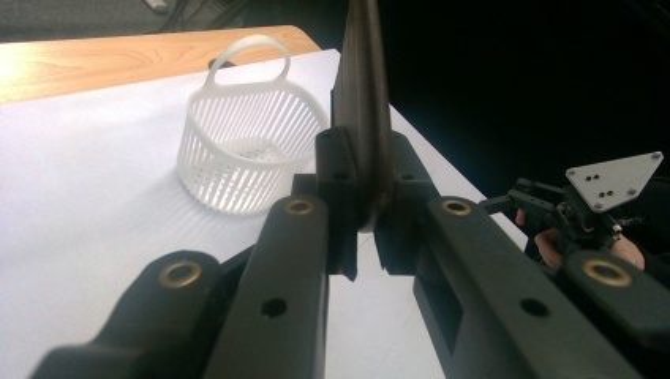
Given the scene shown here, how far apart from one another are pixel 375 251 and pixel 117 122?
30.6 cm

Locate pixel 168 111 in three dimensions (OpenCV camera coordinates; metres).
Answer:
(-0.184, -0.087, 0.378)

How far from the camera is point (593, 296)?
0.057m

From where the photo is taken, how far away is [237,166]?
274 mm

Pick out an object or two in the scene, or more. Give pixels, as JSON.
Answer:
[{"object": "brush", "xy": [364, 101]}, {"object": "basket", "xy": [244, 149]}]

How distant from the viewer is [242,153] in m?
0.394

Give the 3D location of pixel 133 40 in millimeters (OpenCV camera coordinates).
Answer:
(-262, -195, 443)

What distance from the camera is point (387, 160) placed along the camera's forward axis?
0.280 feet

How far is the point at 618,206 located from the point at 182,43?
1.836 feet

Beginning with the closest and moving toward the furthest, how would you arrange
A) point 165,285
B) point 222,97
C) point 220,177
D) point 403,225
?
point 165,285, point 403,225, point 220,177, point 222,97

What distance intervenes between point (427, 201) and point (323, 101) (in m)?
0.479

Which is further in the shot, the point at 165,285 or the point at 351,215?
the point at 351,215

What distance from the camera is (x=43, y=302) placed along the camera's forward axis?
23.0 cm

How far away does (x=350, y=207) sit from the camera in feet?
0.287

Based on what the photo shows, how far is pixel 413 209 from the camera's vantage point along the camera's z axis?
0.086 m

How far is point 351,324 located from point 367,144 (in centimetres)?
28.7

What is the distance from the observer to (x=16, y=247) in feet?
0.789

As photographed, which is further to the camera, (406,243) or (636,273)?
(406,243)
